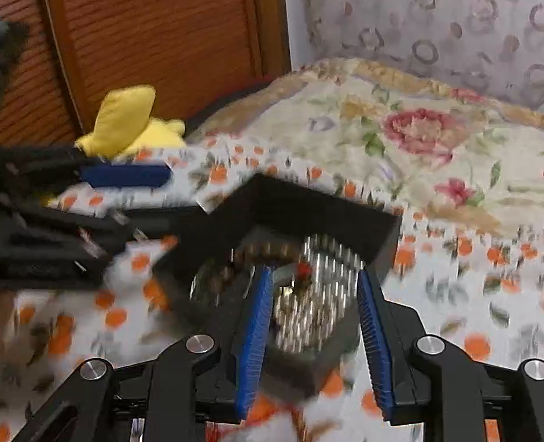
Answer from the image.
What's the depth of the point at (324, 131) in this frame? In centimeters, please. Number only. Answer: 97.8
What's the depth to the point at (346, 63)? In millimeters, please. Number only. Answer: 1250
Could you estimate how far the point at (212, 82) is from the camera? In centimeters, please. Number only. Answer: 112.6
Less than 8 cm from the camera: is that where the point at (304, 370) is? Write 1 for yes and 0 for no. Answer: 0
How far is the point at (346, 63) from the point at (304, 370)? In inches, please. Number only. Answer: 51.1
